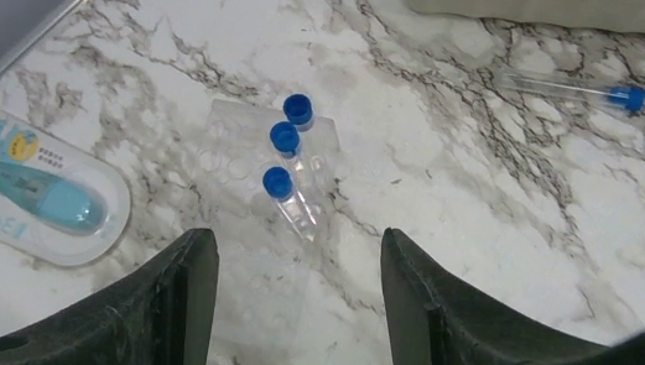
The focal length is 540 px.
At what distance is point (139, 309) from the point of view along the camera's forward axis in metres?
0.09

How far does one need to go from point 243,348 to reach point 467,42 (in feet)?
0.77

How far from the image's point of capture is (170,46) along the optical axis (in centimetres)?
38.0

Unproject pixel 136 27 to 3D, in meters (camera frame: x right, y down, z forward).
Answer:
(-0.136, -0.114, 0.389)

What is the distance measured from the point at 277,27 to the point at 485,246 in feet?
0.66

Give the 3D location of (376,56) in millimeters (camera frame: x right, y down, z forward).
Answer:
(36, -84, 355)

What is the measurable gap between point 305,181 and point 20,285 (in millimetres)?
191

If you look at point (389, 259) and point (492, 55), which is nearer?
point (389, 259)

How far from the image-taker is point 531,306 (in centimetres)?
29.1

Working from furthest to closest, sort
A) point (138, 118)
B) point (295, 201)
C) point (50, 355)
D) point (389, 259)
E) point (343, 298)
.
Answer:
point (138, 118) > point (295, 201) > point (343, 298) > point (389, 259) > point (50, 355)

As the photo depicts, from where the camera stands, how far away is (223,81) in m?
0.36

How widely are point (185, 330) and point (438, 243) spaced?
219mm

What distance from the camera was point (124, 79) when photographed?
0.38 metres

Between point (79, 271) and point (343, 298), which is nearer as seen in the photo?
point (343, 298)

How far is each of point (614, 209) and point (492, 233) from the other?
2.72 inches

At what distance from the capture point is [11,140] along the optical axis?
36.8cm

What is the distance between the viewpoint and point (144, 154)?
13.91 inches

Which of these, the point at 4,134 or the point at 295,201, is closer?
the point at 295,201

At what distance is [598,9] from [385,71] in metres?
0.13

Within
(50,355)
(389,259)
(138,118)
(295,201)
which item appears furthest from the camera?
(138,118)

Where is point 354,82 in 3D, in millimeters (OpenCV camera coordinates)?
(21, -65, 350)

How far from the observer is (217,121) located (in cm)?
35.4

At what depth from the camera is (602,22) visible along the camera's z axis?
0.33 metres
